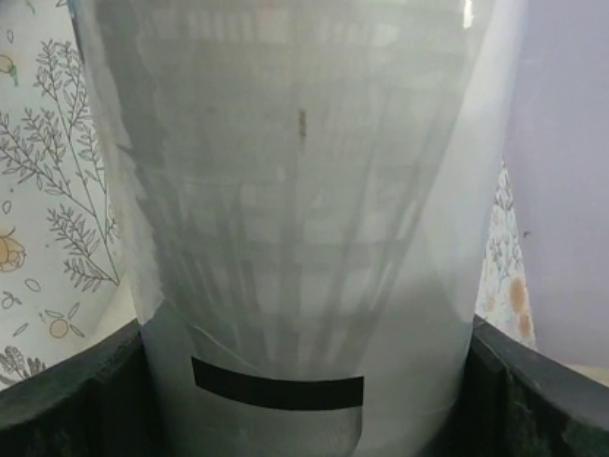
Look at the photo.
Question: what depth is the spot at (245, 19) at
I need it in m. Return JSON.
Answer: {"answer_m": 0.061}

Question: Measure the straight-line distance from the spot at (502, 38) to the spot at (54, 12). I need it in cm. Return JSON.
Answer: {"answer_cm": 28.6}

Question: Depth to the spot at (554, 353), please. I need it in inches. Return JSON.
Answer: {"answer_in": 27.4}

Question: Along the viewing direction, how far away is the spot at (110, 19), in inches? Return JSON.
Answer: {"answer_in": 2.6}

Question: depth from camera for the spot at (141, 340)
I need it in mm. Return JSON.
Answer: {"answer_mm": 108}

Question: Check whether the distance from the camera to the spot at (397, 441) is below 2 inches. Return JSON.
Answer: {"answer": false}

